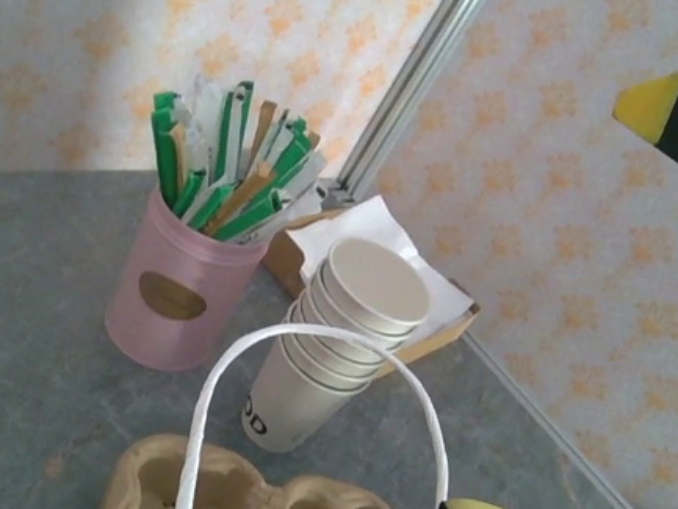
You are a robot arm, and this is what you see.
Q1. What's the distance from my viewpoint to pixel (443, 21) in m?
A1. 0.908 meters.

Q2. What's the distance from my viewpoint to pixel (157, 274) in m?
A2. 0.483 meters.

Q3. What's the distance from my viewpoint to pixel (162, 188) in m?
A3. 0.465 meters.

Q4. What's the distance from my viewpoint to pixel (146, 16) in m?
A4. 0.627 meters.

